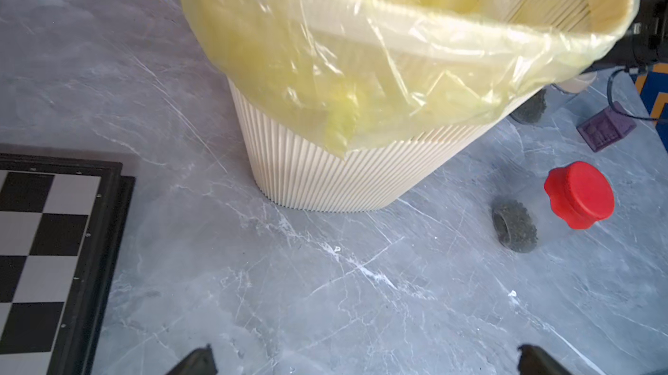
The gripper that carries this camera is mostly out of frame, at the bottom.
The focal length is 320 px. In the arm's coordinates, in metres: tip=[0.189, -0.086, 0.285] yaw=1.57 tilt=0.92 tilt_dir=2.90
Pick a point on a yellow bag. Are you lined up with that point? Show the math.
Yellow bag: at (380, 20)
Where the gripper would land if it went straight down: (291, 342)
Offset right in the image ≈ -0.003 m
Offset up in the image ≈ 0.102 m
Image right, in the arm's axes = (cos(yaw), sin(yaw)) = (cos(1.57), sin(1.57)) = (0.001, 1.000)
Image up, in the arm's axes = (-sin(yaw), cos(yaw)) = (-1.000, 0.001)
Move = offset right × image right + offset up × image up = -0.003 × (0.001, 1.000) + 0.102 × (-1.000, 0.001) = (-0.102, -0.003) m
New position = tip + move = (0.189, -0.086) + (-0.102, -0.003) = (0.087, -0.089) m
Distance to move = √((-0.102)² + (-0.003)²) = 0.102 m
Lined up (within 0.02 m)? 0.102 ≥ 0.02, so no
